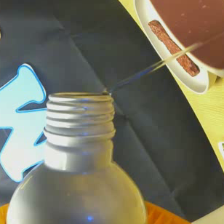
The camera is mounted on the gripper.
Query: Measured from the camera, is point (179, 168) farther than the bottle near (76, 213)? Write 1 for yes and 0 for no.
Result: 1
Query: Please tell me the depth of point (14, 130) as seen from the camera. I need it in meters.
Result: 0.692 m
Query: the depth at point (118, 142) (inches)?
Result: 25.9 in
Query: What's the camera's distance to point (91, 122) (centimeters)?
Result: 9.3 cm
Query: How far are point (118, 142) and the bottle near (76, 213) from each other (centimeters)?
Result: 57.7 cm
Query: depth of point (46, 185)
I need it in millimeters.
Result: 91 mm
